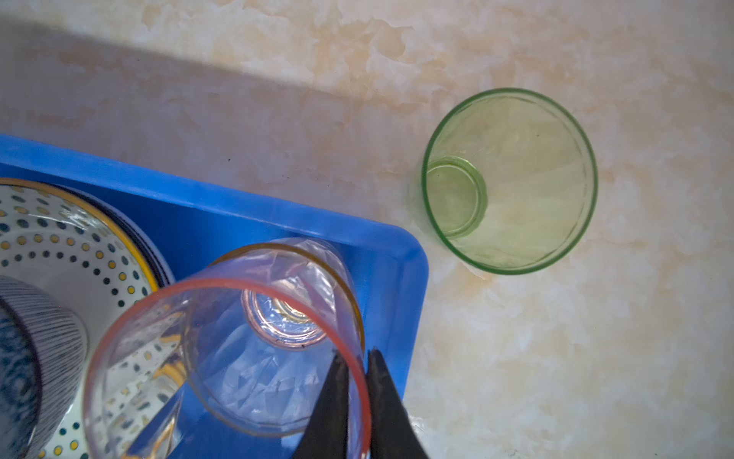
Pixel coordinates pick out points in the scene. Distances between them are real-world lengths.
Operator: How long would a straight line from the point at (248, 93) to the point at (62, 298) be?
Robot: 191 millimetres
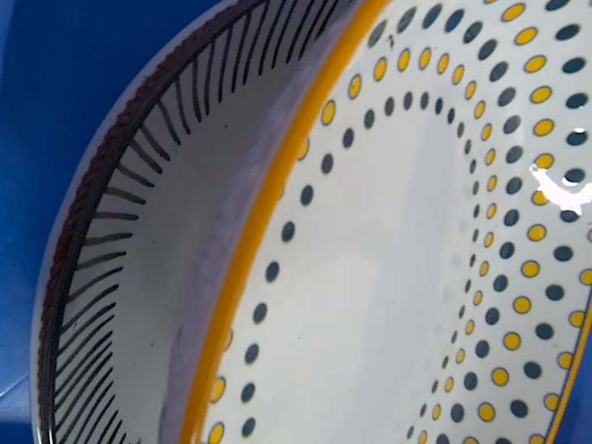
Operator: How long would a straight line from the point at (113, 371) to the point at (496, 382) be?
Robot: 157 millimetres
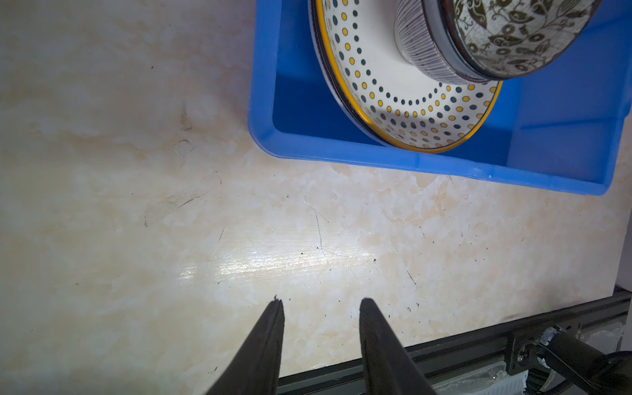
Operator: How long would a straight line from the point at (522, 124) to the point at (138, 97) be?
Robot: 436 millimetres
